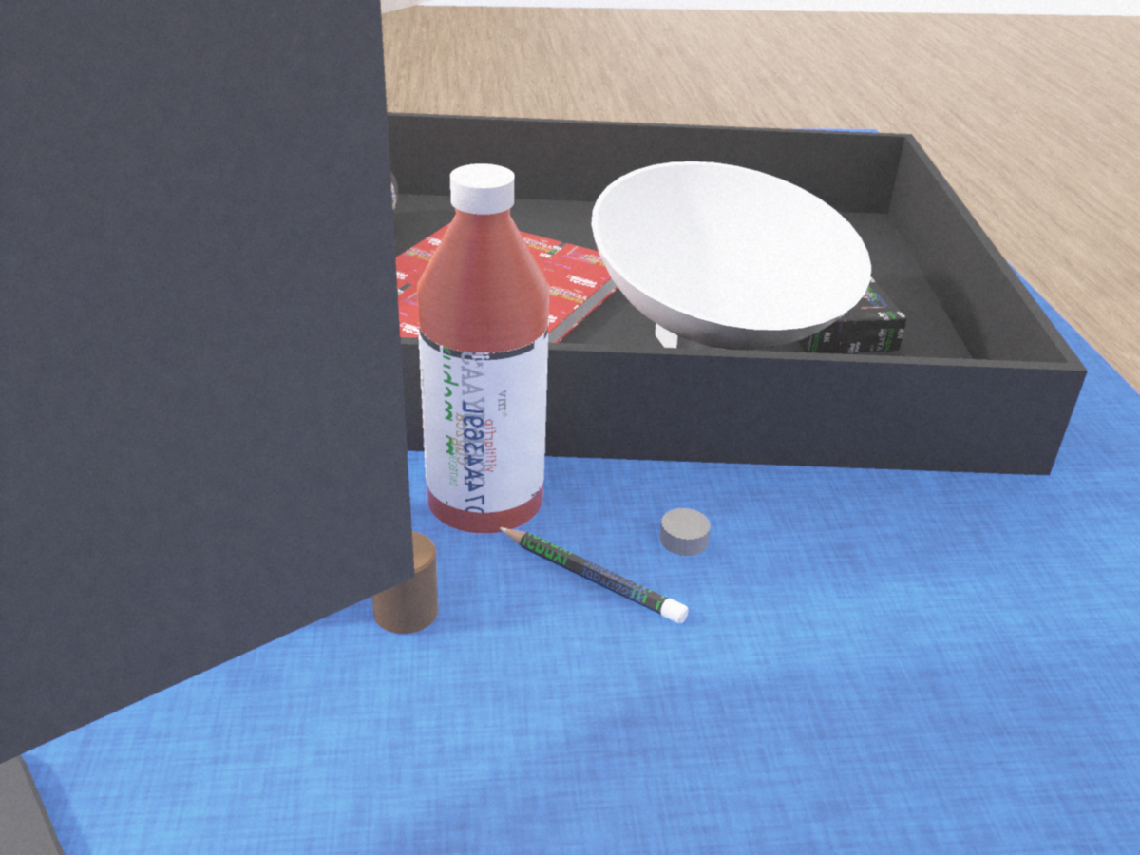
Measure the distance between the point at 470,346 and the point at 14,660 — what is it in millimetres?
248

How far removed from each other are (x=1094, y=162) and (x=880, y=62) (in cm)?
117.6

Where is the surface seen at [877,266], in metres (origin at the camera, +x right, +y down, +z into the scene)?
(0.254, -0.133, 0.881)

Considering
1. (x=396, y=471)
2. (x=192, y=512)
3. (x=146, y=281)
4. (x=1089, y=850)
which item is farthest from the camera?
(x=1089, y=850)

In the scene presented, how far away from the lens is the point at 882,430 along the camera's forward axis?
635 millimetres

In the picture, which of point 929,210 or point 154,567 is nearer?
point 154,567

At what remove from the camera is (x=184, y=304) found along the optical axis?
0.320 m

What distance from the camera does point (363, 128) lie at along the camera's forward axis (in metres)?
0.329

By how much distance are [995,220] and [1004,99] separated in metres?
1.231

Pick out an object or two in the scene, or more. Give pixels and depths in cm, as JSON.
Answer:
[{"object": "pencil", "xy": [599, 576], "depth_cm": 55.1}, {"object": "bottle", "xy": [484, 361], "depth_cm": 52.5}]

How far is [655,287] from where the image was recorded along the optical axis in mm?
727

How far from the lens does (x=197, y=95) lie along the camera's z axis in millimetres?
293

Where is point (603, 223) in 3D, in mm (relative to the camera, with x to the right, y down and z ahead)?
(22, -135, 706)

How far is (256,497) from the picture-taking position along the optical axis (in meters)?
0.371

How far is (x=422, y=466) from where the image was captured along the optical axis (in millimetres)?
636

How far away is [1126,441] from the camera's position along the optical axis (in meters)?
0.687

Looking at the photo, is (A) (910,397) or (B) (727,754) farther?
(A) (910,397)

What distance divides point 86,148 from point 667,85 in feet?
12.832
